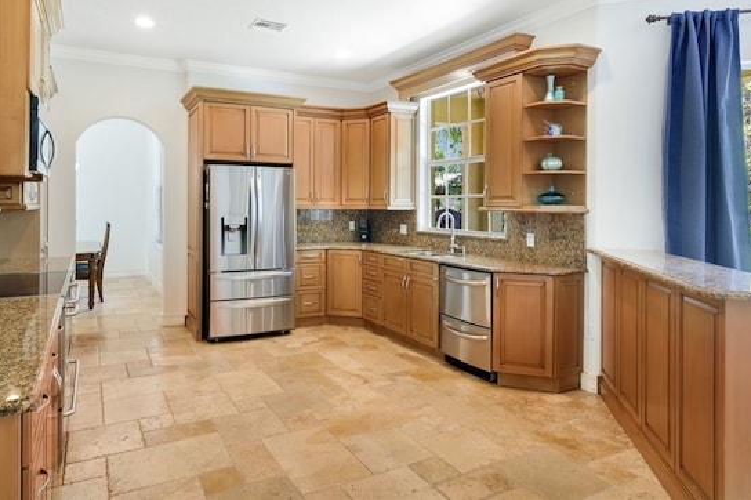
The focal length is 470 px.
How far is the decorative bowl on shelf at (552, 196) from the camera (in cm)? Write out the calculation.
Opposite edges: (536, 197), (566, 197)
Real size ~ 22.2 cm
Size in the image = 566 - 536 = 30 px
Distance from the camera = focal length * real size / size in the image = 470 * 22.2 / 30 = 347.8 cm
